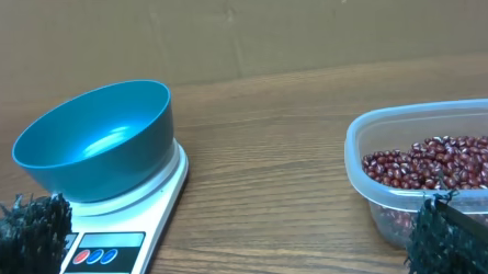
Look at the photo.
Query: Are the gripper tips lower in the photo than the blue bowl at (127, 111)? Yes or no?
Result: yes
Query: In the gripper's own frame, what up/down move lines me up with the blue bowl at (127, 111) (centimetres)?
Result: down 14.7 centimeters
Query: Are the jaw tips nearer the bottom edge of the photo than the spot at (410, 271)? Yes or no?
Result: no
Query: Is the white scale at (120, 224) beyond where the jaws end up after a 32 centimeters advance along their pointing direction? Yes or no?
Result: no
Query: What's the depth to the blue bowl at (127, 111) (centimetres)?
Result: about 45.5 centimeters
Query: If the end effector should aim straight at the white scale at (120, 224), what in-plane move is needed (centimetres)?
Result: left 12.2 centimeters; down 19.2 centimeters
